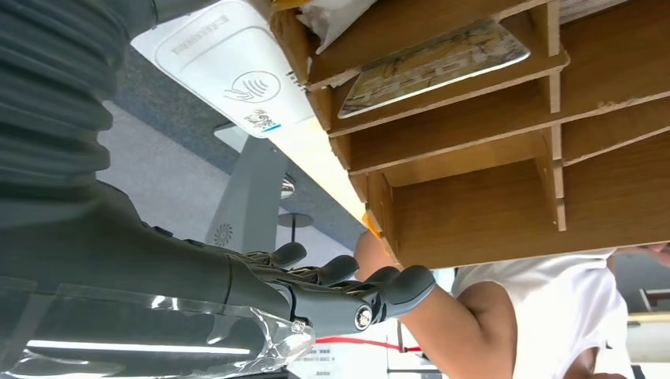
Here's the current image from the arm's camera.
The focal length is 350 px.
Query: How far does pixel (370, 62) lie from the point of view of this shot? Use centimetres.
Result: The depth is 16 centimetres.
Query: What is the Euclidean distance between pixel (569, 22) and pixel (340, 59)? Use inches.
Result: Around 5 inches, point to point.
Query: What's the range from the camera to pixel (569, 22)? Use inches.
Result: Roughly 7 inches.
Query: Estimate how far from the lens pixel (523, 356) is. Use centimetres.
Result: About 60 centimetres.
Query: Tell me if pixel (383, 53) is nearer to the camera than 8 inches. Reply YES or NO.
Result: YES
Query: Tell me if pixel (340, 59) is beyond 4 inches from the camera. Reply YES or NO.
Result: YES
